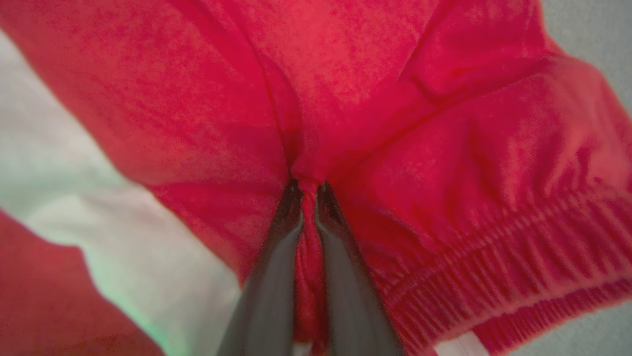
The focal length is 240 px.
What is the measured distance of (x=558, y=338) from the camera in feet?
0.401

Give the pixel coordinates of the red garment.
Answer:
(444,148)

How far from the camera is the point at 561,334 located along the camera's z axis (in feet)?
0.400

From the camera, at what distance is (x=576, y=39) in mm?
119
